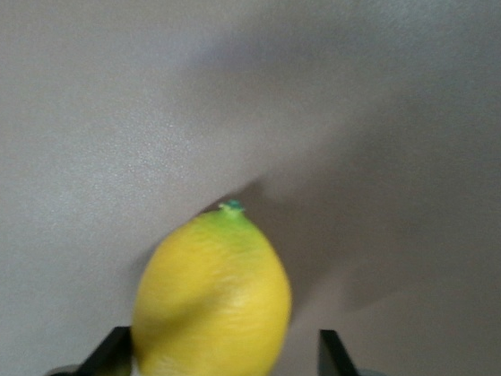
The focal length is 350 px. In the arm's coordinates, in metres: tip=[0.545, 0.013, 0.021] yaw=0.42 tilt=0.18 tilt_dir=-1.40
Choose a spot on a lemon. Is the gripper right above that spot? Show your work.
Lemon: at (213, 312)
Where the gripper would land: (225, 348)
Offset right in the image ≈ 0.001 m
Offset up in the image ≈ 0.036 m
Image right, in the arm's axes = (cos(yaw), sin(yaw)) = (cos(0.42), sin(0.42)) = (0.913, 0.408)
Image up, in the arm's axes = (-sin(yaw), cos(yaw)) = (-0.408, 0.913)
Move = offset right × image right + offset up × image up = 0.001 × (0.913, 0.408) + 0.036 × (-0.408, 0.913) = (-0.014, 0.033) m
Target = tip + move = (0.545, 0.013) + (-0.014, 0.033) = (0.531, 0.046) m
Distance to move = √((-0.014)² + 0.033²) = 0.036 m
Lined up (within 0.02 m)? 0.036 ≥ 0.02, so no
